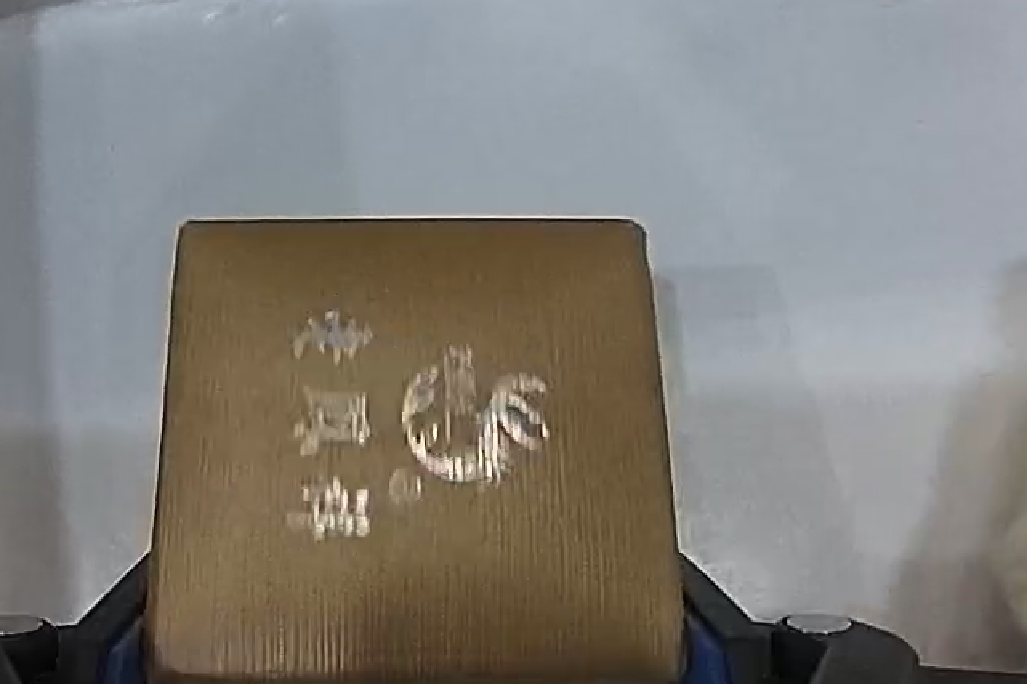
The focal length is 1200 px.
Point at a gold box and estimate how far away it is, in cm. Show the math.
Location: (410, 460)
Edges: (159, 482), (670, 482)
Size in the image = 670 − 159 = 511 px
Real size ≈ 5.3 cm
Depth = focal length × real size / size in the image = 1200 × 5.3 / 511 = 12.4 cm
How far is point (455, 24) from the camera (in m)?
0.215
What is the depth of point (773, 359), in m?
0.199
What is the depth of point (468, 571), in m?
0.115
